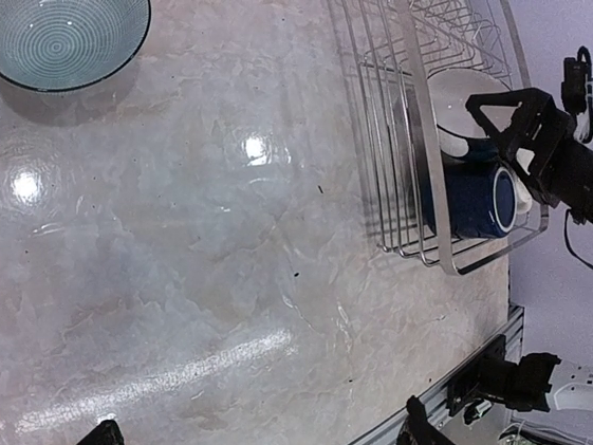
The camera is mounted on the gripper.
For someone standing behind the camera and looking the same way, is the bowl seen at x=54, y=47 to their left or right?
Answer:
left
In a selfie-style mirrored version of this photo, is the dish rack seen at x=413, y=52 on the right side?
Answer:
no
